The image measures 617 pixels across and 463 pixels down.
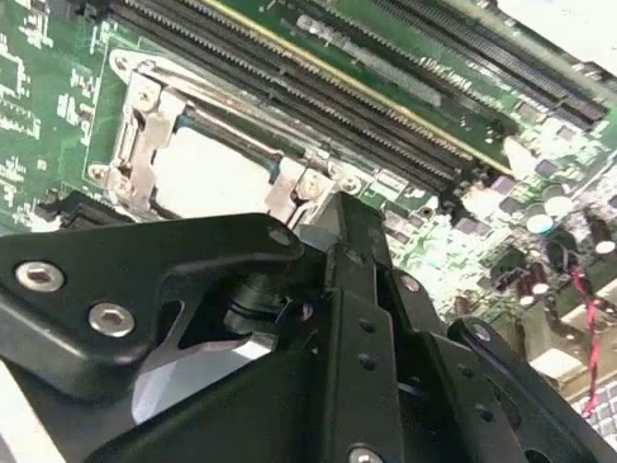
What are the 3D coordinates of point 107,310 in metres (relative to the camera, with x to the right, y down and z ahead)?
(-0.029, 0.012, 0.073)

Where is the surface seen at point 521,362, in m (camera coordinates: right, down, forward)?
(0.050, 0.030, 0.115)

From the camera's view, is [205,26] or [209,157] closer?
[205,26]

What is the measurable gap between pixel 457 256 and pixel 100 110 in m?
0.157

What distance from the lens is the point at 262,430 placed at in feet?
0.231

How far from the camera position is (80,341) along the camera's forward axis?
0.067 metres

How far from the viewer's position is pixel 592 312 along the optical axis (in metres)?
0.177

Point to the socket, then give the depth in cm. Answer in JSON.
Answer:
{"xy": [198, 161], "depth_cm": 19.8}

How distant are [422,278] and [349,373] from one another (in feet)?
0.480

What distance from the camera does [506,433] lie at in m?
0.081

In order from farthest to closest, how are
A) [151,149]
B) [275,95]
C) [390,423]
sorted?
[151,149]
[275,95]
[390,423]

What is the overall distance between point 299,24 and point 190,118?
0.064 m

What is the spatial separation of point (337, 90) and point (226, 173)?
0.055 m

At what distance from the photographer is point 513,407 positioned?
4.04 inches

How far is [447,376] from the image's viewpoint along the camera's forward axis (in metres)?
0.089

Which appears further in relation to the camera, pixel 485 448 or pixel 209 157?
pixel 209 157

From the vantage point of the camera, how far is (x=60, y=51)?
0.621 ft

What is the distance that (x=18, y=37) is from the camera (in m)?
0.189
